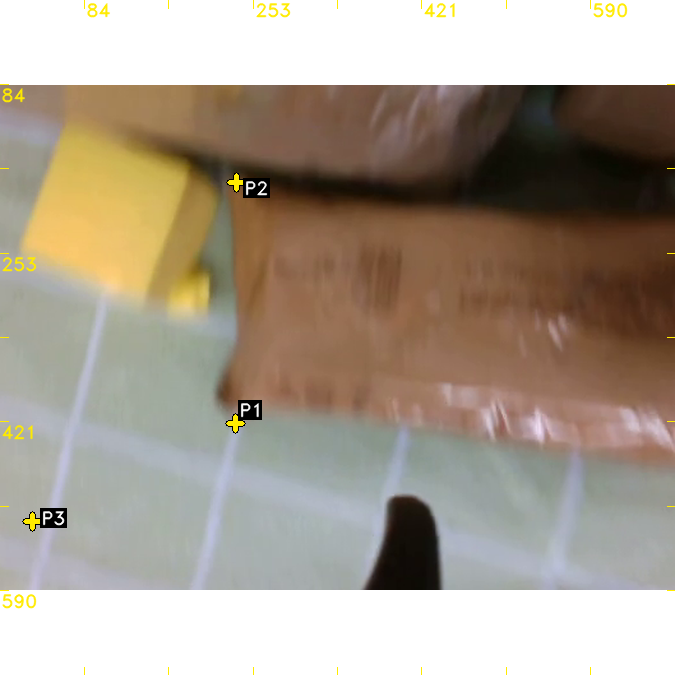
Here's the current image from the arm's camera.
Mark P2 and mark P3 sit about 0.124 m from each other.
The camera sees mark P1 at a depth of 0.238 m.
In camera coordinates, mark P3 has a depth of 0.241 m.
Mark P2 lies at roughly 0.216 m from the camera.
